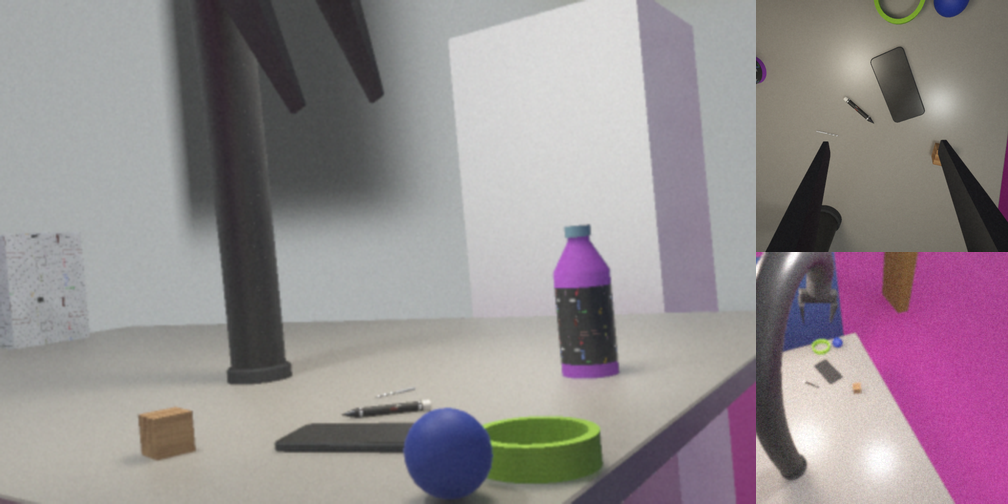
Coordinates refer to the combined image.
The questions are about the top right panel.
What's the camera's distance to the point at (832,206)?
597 millimeters
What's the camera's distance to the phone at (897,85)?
437 millimeters
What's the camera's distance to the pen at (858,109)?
466 millimeters
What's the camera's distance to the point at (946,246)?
596 millimeters
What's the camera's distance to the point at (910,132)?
482 millimeters
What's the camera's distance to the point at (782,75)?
468 millimeters
